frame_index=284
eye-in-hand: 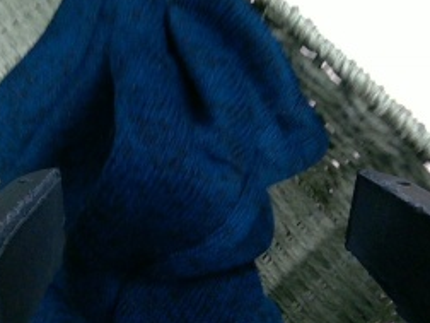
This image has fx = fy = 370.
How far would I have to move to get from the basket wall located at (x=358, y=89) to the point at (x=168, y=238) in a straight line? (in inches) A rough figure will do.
3 inches
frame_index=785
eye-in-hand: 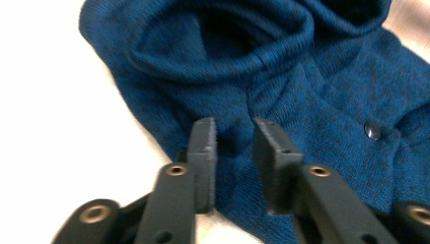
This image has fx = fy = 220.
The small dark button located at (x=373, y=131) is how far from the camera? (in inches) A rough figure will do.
6 inches
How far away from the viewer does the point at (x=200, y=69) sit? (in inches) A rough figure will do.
4 inches
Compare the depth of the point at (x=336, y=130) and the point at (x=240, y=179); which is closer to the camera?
The point at (x=240, y=179)
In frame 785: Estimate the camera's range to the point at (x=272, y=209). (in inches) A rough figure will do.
3 inches
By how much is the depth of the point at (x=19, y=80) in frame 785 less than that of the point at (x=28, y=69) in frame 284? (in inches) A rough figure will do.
1 inch
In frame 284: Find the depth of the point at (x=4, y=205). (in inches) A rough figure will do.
3 inches
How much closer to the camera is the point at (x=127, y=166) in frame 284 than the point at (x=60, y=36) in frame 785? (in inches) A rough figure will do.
1 inch
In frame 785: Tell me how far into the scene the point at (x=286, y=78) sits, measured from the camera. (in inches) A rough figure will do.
5 inches
